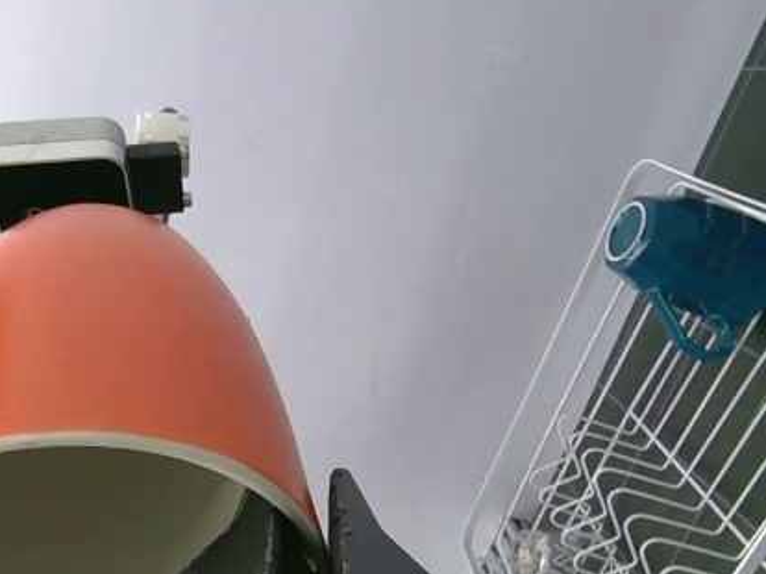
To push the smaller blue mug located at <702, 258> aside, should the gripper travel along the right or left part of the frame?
right
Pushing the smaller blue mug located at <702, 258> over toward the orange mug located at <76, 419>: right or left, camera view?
left
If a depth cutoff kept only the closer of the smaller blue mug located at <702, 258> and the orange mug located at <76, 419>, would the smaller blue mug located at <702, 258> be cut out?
yes
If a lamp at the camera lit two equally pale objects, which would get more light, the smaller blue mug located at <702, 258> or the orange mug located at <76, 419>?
the orange mug
